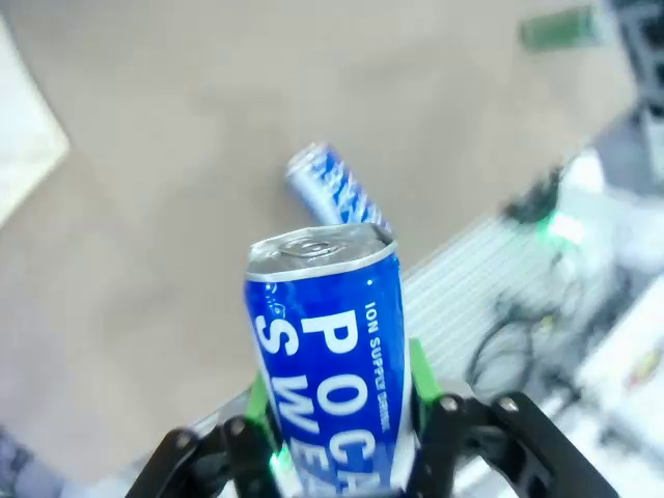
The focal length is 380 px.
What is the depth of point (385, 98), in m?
0.40
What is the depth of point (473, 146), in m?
0.46
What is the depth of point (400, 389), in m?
0.11
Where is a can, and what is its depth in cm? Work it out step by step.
Location: (319, 175)
Edges: (313, 214), (356, 181)
Apparent span = sqrt((356 - 313)^2 + (214 - 181)^2) = 54 px
True span ≈ 5.4 cm
Distance = focal length * true span / apparent span = 380 * 5.4 / 54 = 38.0 cm
